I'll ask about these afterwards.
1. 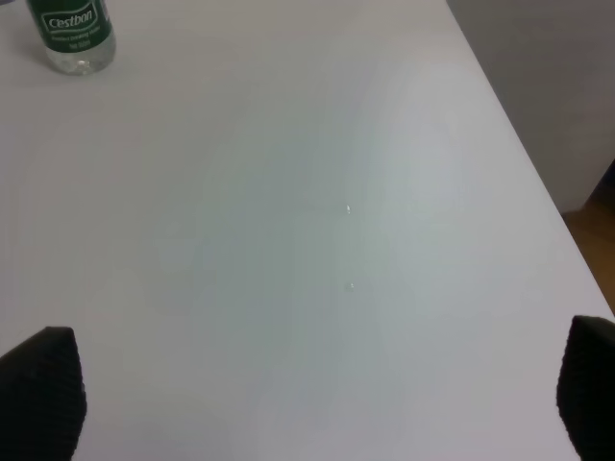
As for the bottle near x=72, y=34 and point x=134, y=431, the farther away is the bottle near x=72, y=34.
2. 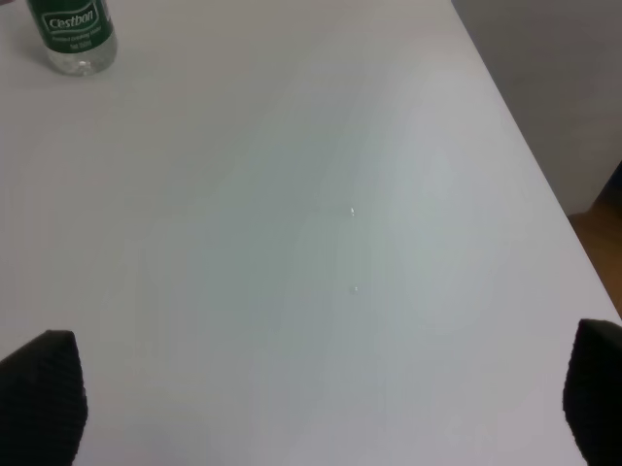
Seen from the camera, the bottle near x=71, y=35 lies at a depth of 48 centimeters.
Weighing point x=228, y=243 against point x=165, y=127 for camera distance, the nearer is point x=228, y=243.
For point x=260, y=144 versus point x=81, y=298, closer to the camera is point x=81, y=298.
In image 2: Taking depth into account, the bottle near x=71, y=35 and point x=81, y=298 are 23 centimeters apart.
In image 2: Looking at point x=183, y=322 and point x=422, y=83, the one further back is point x=422, y=83.
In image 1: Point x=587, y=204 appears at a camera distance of 136 centimeters.
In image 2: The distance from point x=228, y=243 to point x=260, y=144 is 10 centimeters.
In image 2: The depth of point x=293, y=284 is 40 centimeters.
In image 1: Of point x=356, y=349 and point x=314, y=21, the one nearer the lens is point x=356, y=349.
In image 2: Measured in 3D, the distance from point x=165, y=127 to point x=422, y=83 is 23 centimeters.
